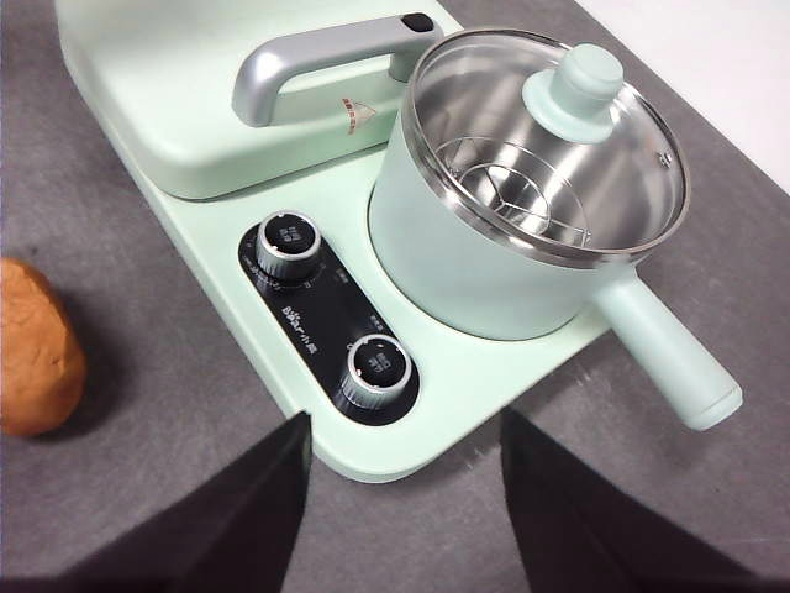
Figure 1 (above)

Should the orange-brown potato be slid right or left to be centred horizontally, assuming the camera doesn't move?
right
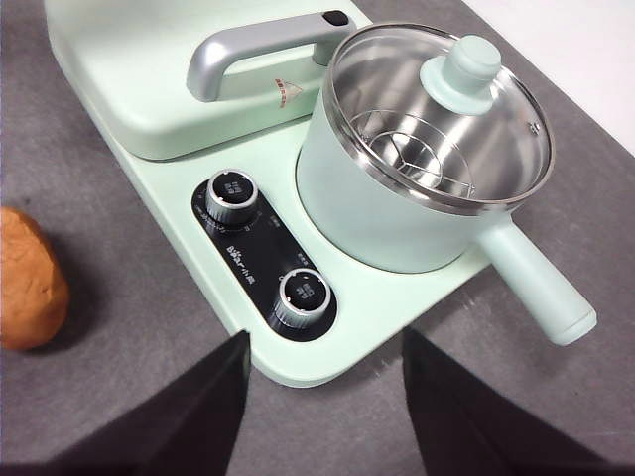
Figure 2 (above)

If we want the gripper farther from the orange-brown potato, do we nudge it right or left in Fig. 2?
right
